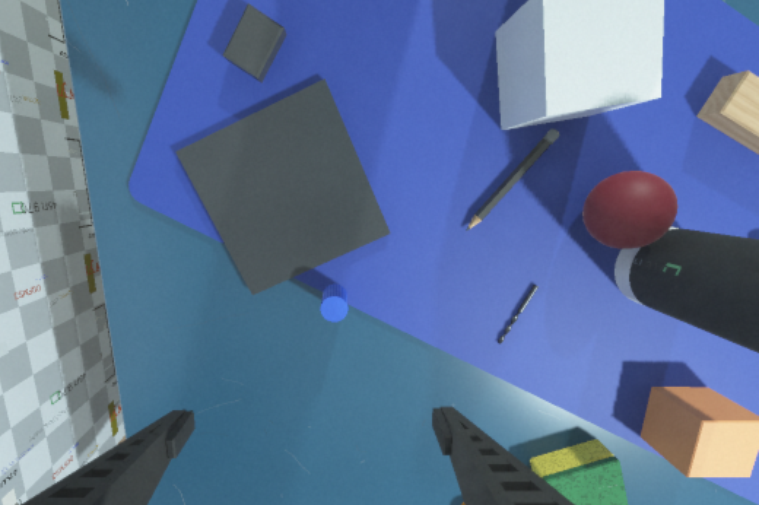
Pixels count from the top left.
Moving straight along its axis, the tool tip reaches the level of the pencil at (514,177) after 0.161 m.
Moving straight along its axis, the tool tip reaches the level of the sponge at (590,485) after 0.150 m.
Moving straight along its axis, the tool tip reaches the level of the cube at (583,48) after 0.107 m.
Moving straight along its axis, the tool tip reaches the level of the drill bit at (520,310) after 0.167 m.
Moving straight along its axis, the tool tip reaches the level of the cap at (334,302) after 0.138 m.
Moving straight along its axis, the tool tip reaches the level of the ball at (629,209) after 0.123 m.
